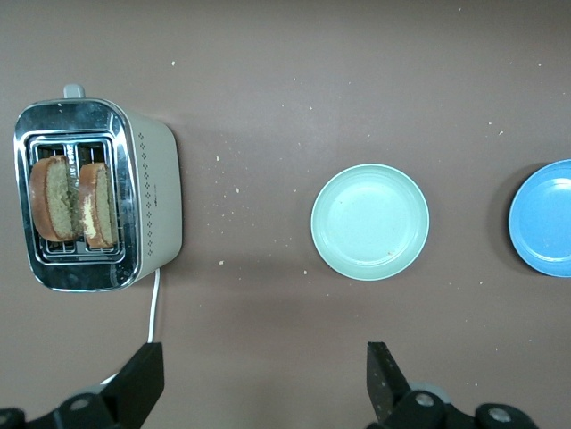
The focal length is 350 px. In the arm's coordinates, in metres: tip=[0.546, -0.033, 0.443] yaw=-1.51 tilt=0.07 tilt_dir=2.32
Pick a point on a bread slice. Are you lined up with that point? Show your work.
Bread slice: pixel (52, 196)
Going straight down, the gripper lands at: (297, 219)
Offset right in the image ≈ -0.280 m
Offset up in the image ≈ 0.061 m
Image right, in the arm's axes = (cos(yaw), sin(yaw)) = (cos(-1.51), sin(-1.51)) = (0.061, -0.998)
Image up, in the arm's axes = (-sin(yaw), cos(yaw)) = (0.998, 0.061)
Move = offset right × image right + offset up × image up = -0.280 × (0.061, -0.998) + 0.061 × (0.998, 0.061) = (0.044, 0.283) m
New position = tip + move = (0.546, -0.033) + (0.044, 0.283) = (0.590, 0.250) m
Length of the move = √(0.044² + 0.283²) = 0.286 m
Lined up (within 0.02 m)? 0.286 ≥ 0.02, so no
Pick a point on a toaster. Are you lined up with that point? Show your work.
Toaster: pixel (87, 130)
Going straight down, the gripper lands at: (297, 219)
Offset right in the image ≈ -0.250 m
Offset up in the image ≈ 0.140 m
Image right, in the arm's axes = (cos(yaw), sin(yaw)) = (cos(-1.51), sin(-1.51)) = (0.061, -0.998)
Image up, in the arm's axes = (-sin(yaw), cos(yaw)) = (0.998, 0.061)
Move = offset right × image right + offset up × image up = -0.250 × (0.061, -0.998) + 0.140 × (0.998, 0.061) = (0.124, 0.258) m
New position = tip + move = (0.546, -0.033) + (0.124, 0.258) = (0.670, 0.225) m
Length of the move = √(0.124² + 0.258²) = 0.286 m
Lined up (within 0.02 m)? 0.286 ≥ 0.02, so no
